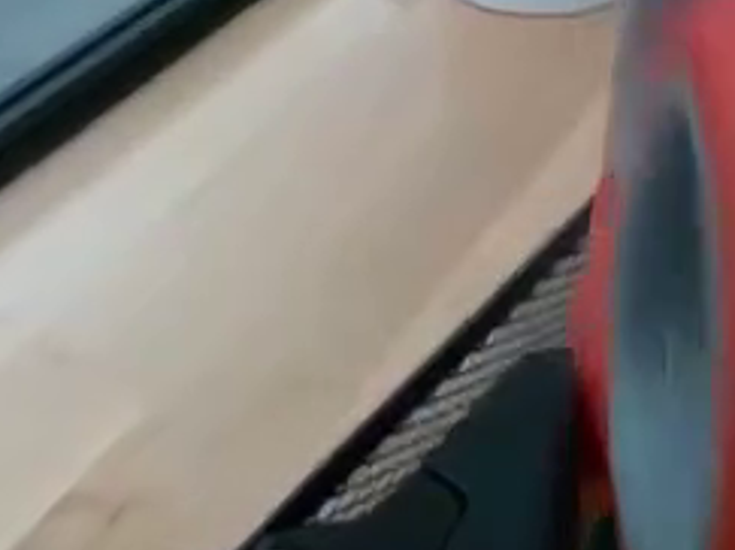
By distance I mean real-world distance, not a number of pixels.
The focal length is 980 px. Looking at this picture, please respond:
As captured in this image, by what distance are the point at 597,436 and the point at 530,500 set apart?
19mm

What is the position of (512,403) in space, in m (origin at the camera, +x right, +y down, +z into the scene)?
(0.013, 0.012, 0.089)

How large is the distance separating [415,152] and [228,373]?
0.103 m

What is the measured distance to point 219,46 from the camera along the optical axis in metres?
0.406

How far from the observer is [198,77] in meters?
0.393

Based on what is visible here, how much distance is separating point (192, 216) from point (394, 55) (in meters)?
0.106

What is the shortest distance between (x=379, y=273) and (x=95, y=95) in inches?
5.82

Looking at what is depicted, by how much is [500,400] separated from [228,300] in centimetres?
22.2

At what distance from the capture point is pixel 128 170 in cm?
35.8

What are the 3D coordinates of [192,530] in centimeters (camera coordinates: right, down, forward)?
(-4.1, 6.2, 25.4)

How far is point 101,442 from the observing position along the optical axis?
0.911 ft

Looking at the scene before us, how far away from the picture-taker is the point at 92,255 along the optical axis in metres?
0.330

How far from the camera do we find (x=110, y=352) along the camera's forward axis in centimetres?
30.0

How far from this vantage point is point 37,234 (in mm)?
342

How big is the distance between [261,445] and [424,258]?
2.98 inches

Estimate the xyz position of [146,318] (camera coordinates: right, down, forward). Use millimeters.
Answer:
(-64, 12, 307)

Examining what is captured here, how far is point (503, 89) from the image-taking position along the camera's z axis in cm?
35.6

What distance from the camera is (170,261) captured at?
322mm
